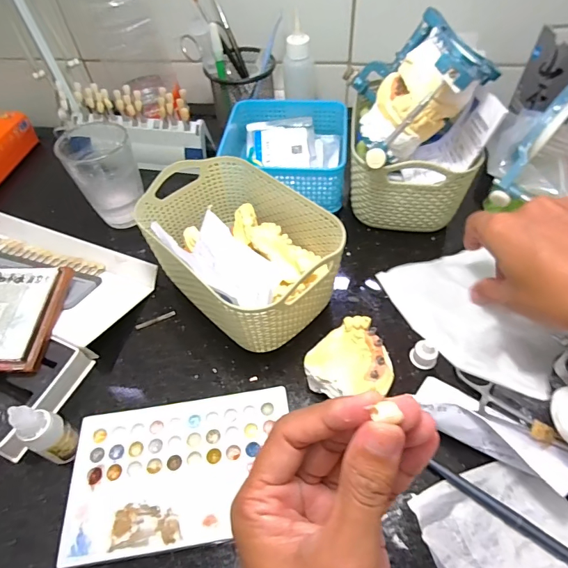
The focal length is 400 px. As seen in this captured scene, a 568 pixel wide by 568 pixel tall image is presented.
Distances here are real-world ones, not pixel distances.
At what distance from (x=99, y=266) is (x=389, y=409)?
1.087 feet

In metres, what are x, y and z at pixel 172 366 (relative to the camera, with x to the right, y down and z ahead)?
(-0.093, 0.069, 0.335)

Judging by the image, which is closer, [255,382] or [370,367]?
[370,367]

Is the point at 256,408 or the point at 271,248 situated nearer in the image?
the point at 256,408

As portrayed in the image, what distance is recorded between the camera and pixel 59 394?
31.0 centimetres

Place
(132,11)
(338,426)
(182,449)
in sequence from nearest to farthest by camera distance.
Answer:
(338,426) < (182,449) < (132,11)

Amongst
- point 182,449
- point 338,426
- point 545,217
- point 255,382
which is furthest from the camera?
point 255,382

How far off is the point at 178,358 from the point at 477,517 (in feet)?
0.808

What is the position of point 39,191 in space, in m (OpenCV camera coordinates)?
(-0.401, -0.152, 0.654)

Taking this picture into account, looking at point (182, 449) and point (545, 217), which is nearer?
point (545, 217)

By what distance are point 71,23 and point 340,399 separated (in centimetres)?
66.3

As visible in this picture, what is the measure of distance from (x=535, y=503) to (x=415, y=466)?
0.150 meters

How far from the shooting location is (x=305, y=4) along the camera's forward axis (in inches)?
29.56

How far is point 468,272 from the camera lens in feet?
1.175

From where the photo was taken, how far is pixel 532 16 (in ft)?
2.416

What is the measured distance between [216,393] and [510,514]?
8.51 inches

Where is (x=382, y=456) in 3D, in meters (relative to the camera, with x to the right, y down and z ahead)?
(0.039, 0.068, 0.157)

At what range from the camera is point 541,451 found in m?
0.276

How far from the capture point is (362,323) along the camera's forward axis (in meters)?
0.305

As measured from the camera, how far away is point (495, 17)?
2.578 feet

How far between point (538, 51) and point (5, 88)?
0.828 metres

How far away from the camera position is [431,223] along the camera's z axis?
0.397 meters

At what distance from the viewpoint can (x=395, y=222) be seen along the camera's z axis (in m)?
0.401
